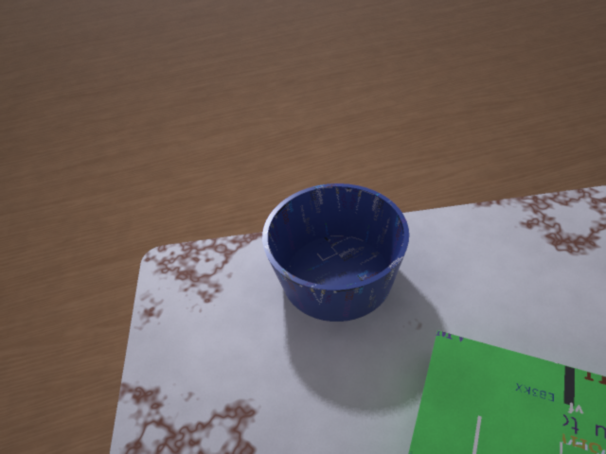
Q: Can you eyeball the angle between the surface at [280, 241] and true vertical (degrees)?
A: 10°
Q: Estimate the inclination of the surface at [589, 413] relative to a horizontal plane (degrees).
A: 0°
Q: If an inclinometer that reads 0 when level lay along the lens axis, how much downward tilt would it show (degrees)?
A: 45°
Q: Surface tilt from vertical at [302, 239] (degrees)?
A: 11°
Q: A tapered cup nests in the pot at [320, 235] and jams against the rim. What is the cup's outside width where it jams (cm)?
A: 9.7 centimetres
